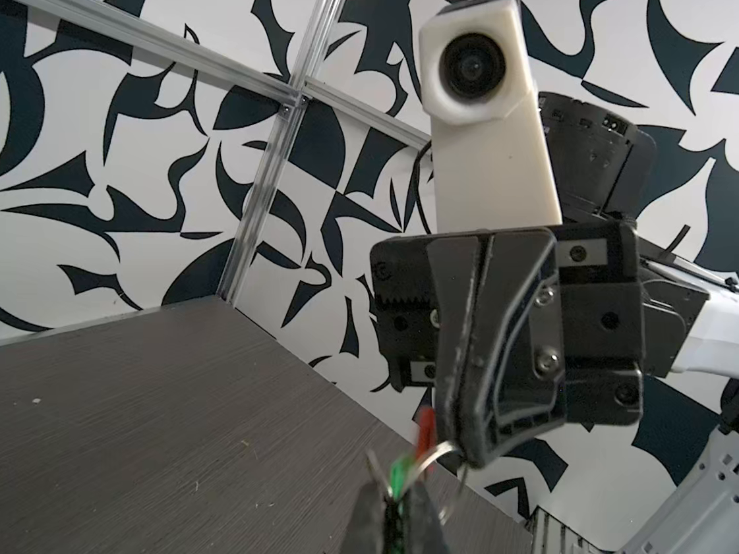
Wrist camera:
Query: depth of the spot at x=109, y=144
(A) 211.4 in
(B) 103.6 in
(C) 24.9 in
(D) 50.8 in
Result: C
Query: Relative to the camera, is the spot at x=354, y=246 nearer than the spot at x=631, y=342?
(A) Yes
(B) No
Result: B
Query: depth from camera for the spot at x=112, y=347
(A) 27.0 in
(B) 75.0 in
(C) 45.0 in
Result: A
